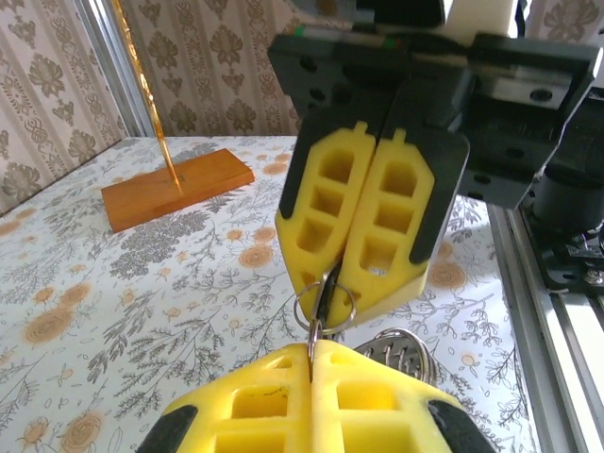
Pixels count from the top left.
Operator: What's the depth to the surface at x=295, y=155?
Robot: 122 mm
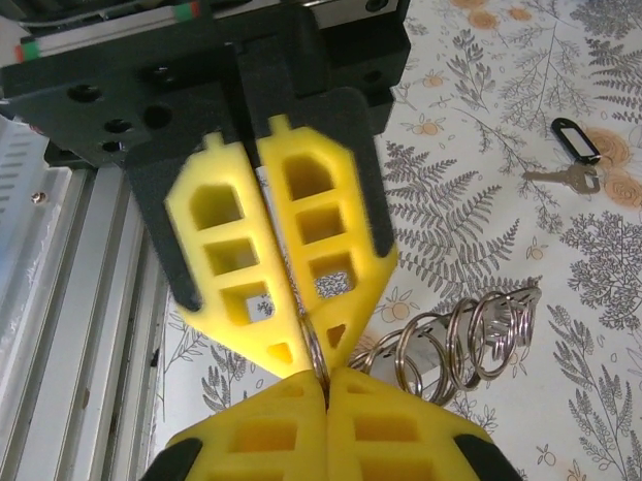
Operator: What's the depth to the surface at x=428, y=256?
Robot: 264 mm
